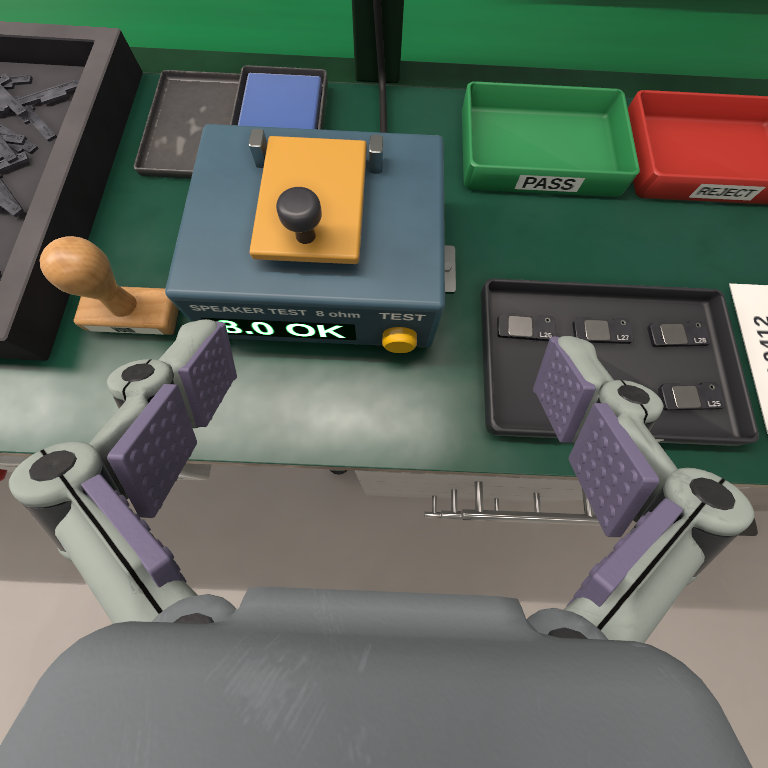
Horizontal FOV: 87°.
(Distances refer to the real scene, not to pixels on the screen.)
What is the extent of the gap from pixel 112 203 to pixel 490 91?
0.32 metres

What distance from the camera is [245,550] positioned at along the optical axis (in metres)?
0.94

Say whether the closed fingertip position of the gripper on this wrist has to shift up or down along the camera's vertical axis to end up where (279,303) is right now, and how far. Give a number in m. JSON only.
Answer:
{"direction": "up", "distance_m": 0.036}

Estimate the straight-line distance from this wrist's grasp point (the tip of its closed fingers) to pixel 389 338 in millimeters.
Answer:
113

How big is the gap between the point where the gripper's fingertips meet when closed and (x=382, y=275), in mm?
107

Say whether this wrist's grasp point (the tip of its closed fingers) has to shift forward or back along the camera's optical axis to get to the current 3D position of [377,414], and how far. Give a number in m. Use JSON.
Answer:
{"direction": "forward", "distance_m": 0.129}

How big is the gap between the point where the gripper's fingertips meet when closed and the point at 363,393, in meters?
0.14

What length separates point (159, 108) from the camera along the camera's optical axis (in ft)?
1.13

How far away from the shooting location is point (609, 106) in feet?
1.13

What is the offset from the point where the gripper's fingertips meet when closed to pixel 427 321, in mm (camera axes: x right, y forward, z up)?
(25, 103, 28)

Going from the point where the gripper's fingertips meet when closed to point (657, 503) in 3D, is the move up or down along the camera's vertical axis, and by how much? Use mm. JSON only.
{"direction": "down", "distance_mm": 36}

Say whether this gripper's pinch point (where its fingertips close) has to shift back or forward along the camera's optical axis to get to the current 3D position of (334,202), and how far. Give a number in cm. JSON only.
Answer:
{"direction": "forward", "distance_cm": 9.1}

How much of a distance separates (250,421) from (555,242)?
264mm

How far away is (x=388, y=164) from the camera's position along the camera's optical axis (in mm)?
258

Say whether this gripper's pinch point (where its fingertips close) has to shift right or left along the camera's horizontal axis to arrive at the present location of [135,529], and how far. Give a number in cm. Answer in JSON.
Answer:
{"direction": "left", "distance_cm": 4.5}

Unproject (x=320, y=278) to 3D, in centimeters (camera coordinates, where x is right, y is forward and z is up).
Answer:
(-3.6, 23.1, 6.0)

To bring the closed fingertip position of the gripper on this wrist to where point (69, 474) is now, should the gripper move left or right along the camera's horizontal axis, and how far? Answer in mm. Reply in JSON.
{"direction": "left", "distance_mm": 63}

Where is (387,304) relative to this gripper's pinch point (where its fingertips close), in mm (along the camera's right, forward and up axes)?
(1, 89, 35)

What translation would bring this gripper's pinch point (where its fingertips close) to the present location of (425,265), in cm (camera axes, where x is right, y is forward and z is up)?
(2.3, 9.6, 5.9)

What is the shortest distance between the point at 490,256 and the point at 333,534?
2.677 ft
